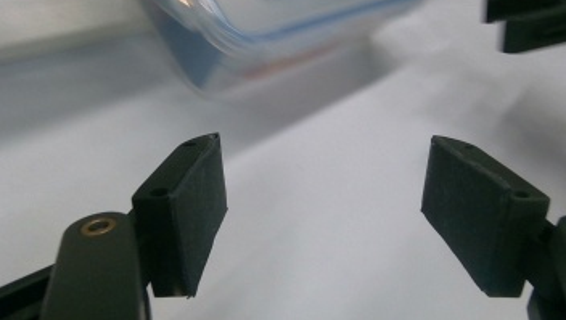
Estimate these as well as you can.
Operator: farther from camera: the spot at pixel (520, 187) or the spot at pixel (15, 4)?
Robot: Checking the spot at pixel (520, 187) against the spot at pixel (15, 4), the farther from the camera turns out to be the spot at pixel (15, 4).
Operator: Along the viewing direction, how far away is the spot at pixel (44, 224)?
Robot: The scene depth at the spot at pixel (44, 224) is 5.9 inches.
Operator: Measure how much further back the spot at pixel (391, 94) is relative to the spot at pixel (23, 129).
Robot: In this image, the spot at pixel (391, 94) is behind the spot at pixel (23, 129) by roughly 4.1 inches.
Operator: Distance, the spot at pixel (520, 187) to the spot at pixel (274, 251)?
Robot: The real-world distance between the spot at pixel (520, 187) and the spot at pixel (274, 251) is approximately 4.7 inches.
